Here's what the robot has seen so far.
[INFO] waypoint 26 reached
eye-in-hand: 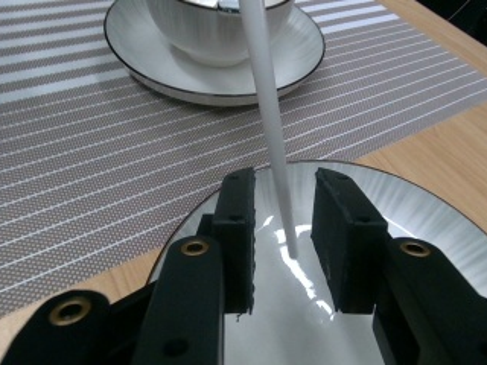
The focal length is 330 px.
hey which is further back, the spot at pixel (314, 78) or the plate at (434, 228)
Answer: The spot at pixel (314, 78)
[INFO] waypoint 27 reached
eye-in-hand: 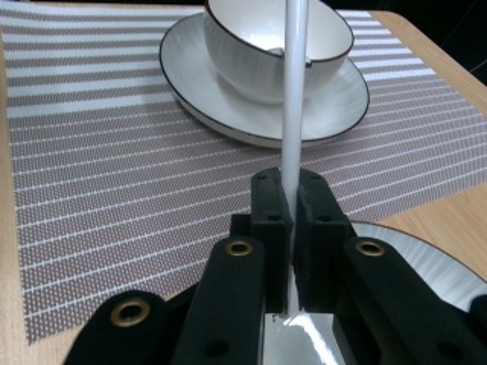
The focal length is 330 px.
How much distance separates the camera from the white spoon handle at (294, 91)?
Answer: 84 millimetres
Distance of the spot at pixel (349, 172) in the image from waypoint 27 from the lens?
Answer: 263 millimetres
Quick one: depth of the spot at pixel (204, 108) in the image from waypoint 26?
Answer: 257 millimetres
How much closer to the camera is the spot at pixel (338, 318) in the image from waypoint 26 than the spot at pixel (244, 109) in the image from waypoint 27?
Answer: 110 millimetres
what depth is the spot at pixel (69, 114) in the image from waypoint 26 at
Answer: 236 millimetres
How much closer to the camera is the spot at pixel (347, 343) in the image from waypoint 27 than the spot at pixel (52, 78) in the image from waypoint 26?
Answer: 191 millimetres
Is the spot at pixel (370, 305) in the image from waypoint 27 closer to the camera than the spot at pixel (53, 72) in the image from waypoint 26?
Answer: Yep
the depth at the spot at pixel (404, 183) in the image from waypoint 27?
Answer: 269 millimetres
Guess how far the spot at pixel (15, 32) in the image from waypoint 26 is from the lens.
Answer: 286 millimetres
